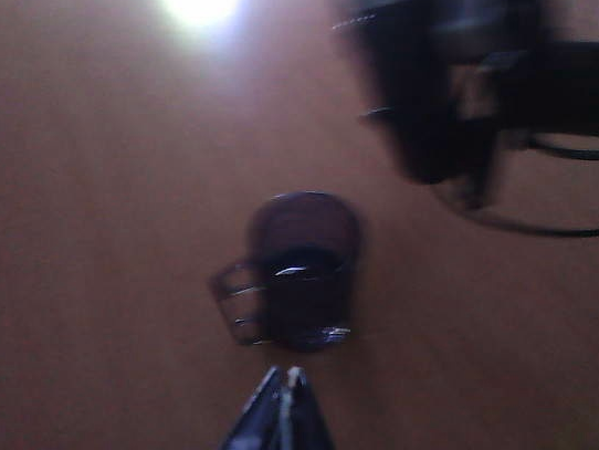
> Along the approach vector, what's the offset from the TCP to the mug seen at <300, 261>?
0.13 meters
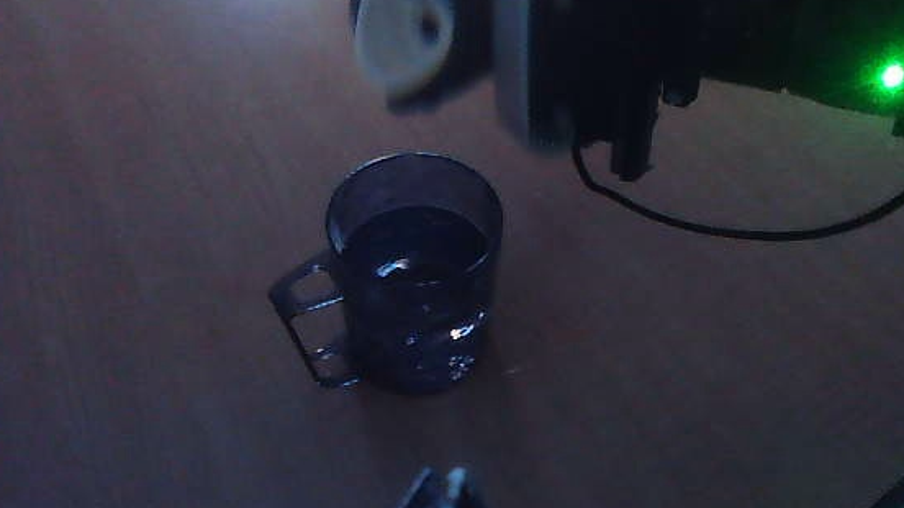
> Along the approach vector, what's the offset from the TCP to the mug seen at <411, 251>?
0.15 meters
